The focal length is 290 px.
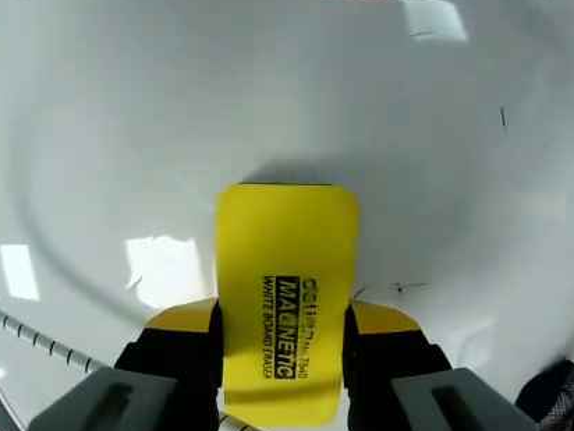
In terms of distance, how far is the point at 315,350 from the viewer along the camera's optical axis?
9.8 cm

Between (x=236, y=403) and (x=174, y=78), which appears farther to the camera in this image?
(x=174, y=78)

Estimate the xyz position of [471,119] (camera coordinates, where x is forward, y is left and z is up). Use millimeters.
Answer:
(124, -96, 46)

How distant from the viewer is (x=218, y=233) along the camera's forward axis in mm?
95

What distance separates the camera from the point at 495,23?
11.7 cm

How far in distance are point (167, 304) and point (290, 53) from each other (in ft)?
0.43

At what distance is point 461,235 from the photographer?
130 mm

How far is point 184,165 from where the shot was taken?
0.12 meters

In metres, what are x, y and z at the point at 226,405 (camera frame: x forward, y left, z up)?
(0.100, 0.024, -0.078)

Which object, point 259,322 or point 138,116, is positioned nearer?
point 259,322

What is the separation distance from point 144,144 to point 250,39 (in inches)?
2.75

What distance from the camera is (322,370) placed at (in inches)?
3.86

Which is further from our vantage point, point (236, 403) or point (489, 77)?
point (489, 77)

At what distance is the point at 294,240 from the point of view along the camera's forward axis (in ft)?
0.32

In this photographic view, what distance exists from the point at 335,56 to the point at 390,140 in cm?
4.7

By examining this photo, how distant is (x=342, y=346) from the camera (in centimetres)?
9.8

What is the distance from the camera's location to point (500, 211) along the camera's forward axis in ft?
0.42

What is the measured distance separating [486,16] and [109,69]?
221mm

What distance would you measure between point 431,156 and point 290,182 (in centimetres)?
6.8

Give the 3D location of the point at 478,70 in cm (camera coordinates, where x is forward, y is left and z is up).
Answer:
(12.1, -10.6, 7.5)

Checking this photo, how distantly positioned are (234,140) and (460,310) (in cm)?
14.6
